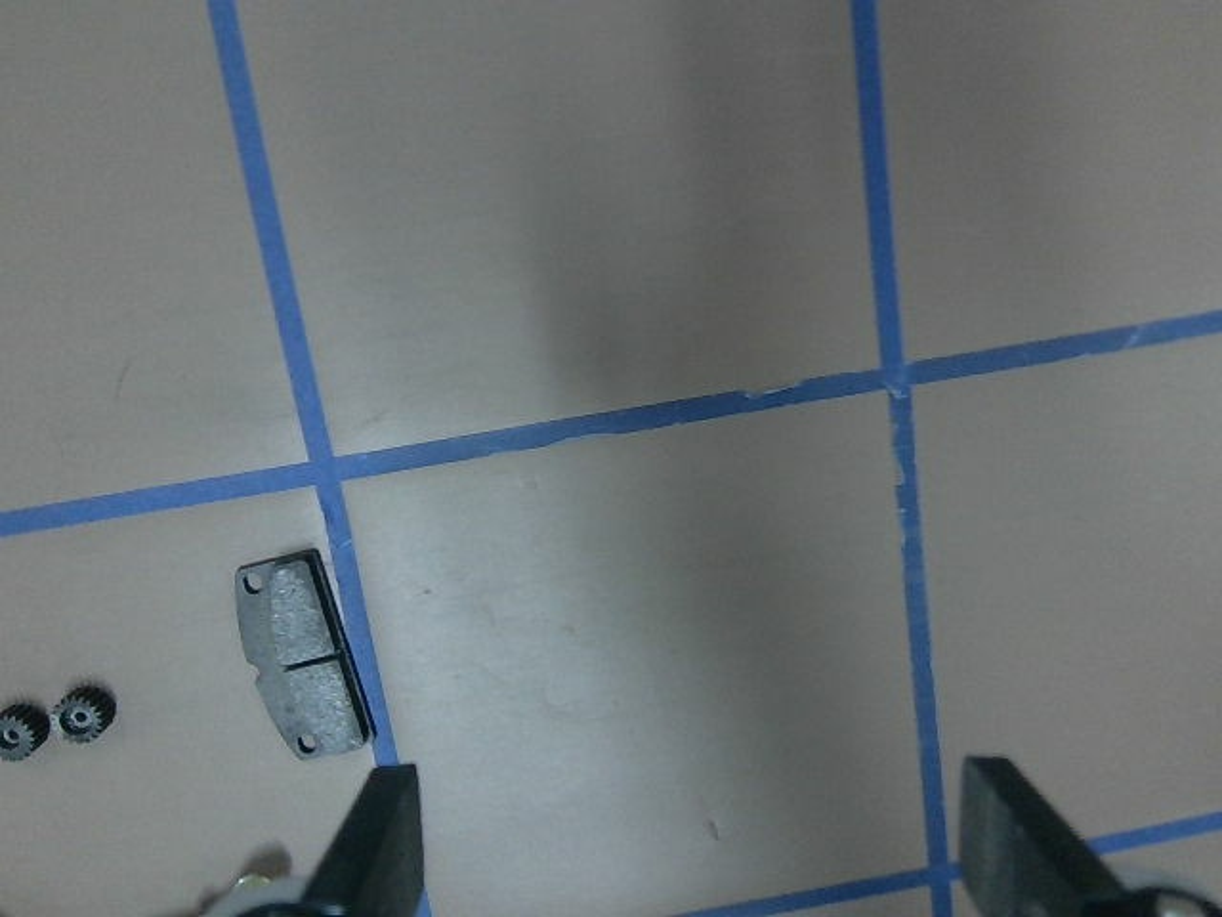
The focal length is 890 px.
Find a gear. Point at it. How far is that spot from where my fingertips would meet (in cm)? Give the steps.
Where the fingertips would meet: at (684, 779), depth: about 16.0 cm
Gear: at (23, 725), depth: about 36.8 cm
Ahead = object depth - fingertip depth = 36.8 - 16.0 = 20.8 cm
Right of the fingertips: about -26.0 cm
Down from the fingertips: about 5.2 cm
Total distance = sqrt(ahead^2 + right^2 + down^2) = sqrt(20.8^2 + (-26.0)^2 + 5.2^2) = 33.7 cm
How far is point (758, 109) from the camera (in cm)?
35.0
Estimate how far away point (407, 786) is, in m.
0.137
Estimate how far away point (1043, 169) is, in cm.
36.1
